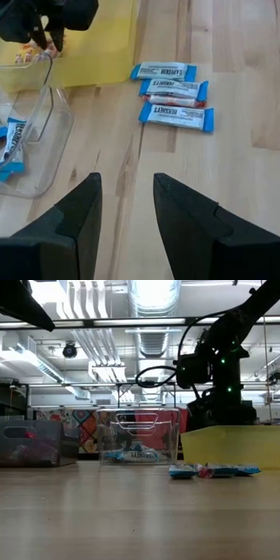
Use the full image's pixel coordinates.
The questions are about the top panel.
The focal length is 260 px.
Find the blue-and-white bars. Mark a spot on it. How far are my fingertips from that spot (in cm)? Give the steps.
Where the fingertips would meet: pixel (128, 183), depth ≈ 11.0 cm
Blue-and-white bars: pixel (175, 113), depth ≈ 34.2 cm
Ahead = object depth − fingertip depth = 34.2 − 11.0 = 23.2 cm
Right of the fingertips ≈ 8.4 cm
Down from the fingertips ≈ -5.1 cm
Distance = √(ahead² + right² + down²) = √(23.2² + 8.4² + (-5.1)²) = 25.2 cm
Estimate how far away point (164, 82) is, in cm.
37.2
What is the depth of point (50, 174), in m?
0.355
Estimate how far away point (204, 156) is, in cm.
31.3
